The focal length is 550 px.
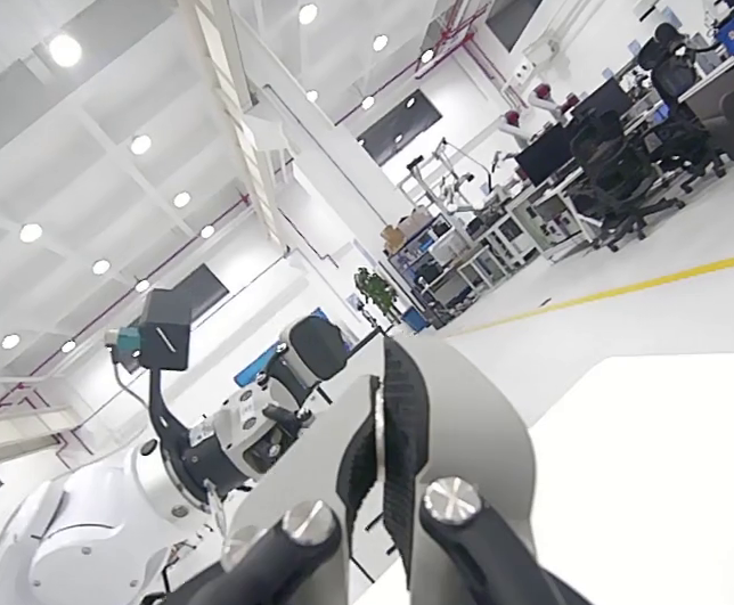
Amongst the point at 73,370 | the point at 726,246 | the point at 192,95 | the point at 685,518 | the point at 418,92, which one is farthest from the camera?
the point at 418,92

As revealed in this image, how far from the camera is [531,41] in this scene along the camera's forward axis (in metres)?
6.906

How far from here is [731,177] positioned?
376.0cm

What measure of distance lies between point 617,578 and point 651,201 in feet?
15.579

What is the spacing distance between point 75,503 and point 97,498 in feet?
0.066

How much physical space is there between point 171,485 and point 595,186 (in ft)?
14.829

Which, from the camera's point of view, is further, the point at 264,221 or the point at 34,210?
the point at 264,221

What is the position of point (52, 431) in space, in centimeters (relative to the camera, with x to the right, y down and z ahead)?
(-358.0, 144.4, 593.8)

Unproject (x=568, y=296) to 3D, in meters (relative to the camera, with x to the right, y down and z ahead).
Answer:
(1.588, -0.048, 4.284)

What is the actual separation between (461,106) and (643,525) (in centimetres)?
727.3

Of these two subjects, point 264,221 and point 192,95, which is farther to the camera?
point 264,221

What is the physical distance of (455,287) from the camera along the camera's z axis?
676.2 centimetres

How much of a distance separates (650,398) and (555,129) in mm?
4536

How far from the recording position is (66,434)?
5.975m

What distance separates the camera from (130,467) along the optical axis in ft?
1.258

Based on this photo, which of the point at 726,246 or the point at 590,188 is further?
the point at 590,188

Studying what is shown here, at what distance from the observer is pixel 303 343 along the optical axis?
16.93 inches

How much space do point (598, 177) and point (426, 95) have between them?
331.9 cm

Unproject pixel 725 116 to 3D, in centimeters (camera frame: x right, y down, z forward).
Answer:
(225.1, -116.3, 350.9)

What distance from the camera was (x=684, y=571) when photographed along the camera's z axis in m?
0.316

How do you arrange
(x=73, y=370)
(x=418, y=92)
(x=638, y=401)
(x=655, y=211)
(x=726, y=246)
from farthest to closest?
1. (x=418, y=92)
2. (x=73, y=370)
3. (x=655, y=211)
4. (x=726, y=246)
5. (x=638, y=401)

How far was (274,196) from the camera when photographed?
6.500 m

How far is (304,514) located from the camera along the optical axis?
0.078 meters
